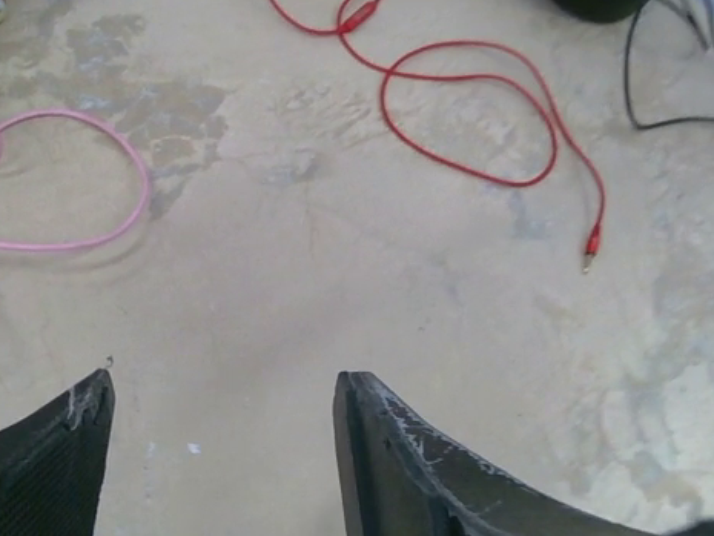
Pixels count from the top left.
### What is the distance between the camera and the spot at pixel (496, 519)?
2.9 inches

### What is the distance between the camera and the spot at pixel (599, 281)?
18.3 inches

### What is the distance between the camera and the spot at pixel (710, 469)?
16.5 inches

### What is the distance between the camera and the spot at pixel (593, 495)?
15.2 inches

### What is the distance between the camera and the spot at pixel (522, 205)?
18.9 inches

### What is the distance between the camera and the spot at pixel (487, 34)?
22.0 inches

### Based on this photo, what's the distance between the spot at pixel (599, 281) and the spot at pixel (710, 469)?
5.1 inches

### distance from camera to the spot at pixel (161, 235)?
15.1 inches

